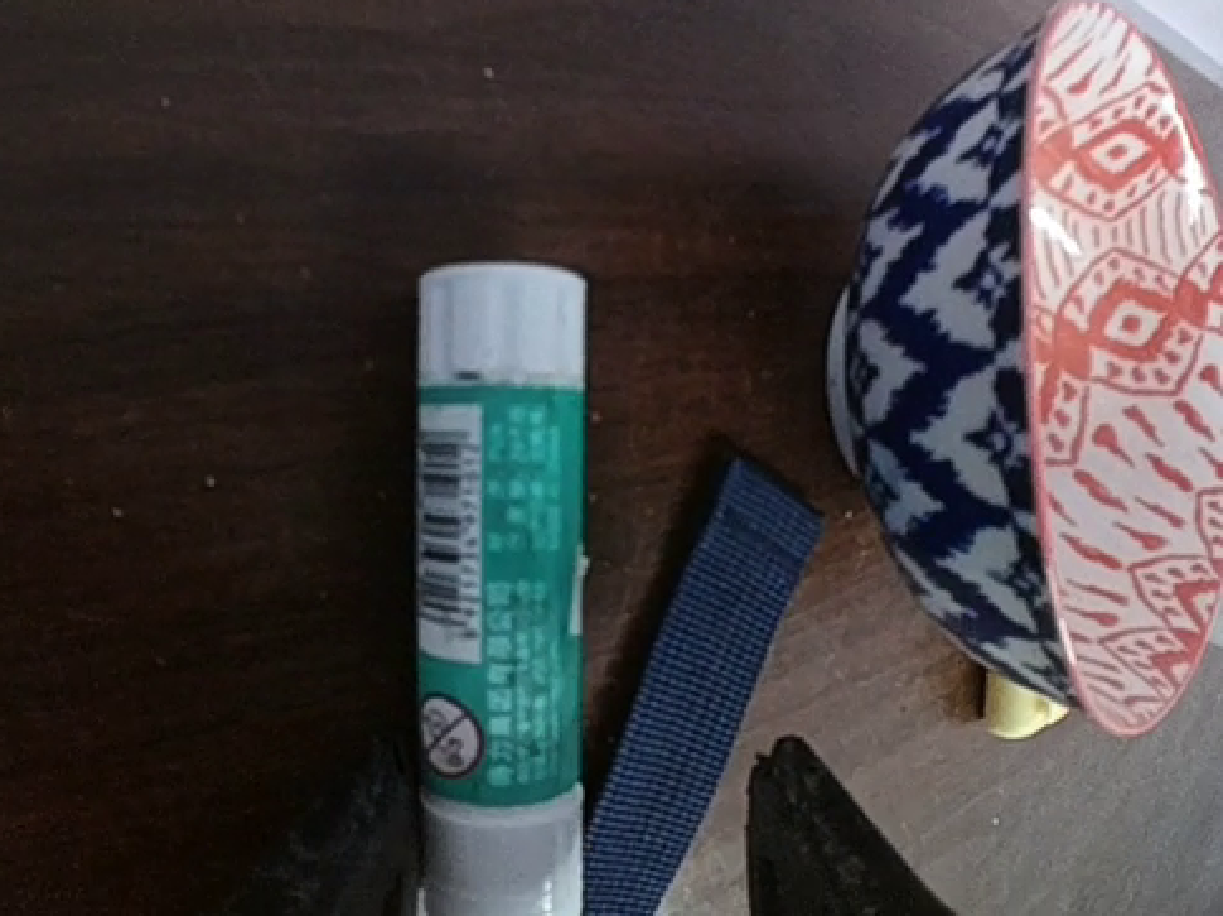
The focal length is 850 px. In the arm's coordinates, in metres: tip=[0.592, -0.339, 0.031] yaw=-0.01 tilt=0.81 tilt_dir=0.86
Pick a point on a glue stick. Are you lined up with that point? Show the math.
Glue stick: at (498, 326)
Spot straight below the gripper: (582, 782)
Gap right in the image ≈ -0.016 m
Gap up in the image ≈ 0.053 m
Image right, in the arm's axes = (cos(yaw), sin(yaw)) = (cos(-0.01), sin(-0.01)) = (1.000, -0.010)
Image up, in the arm's axes = (-sin(yaw), cos(yaw)) = (0.010, 1.000)
Move = gap right × image right + gap up × image up = -0.016 × (1.000, -0.010) + 0.053 × (0.010, 1.000) = (-0.015, 0.053) m
Goal = tip + move = (0.592, -0.339) + (-0.015, 0.053) = (0.577, -0.286) m
Distance to move = √((-0.015)² + 0.053²) = 0.055 m
Lined up (within 0.02 m)? 0.055 ≥ 0.02, so no
